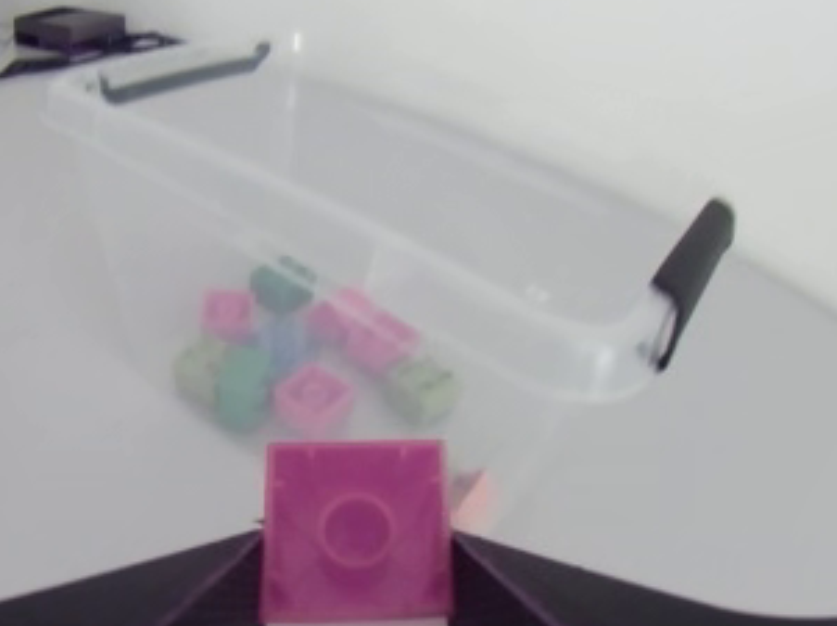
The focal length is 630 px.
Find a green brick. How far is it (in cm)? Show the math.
Location: (421, 385)
Edges: (397, 364), (446, 413)
Span in the image = sqrt((446 - 397)^2 + (413 - 364)^2) = 69 px
Actual span: about 2.3 cm
Depth = focal length * actual span / span in the image = 630 * 2.3 / 69 = 21.0 cm
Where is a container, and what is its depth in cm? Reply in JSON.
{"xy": [382, 282], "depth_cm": 17.0}
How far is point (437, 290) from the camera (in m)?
0.16
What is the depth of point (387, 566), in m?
0.10
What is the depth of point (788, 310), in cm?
54.0
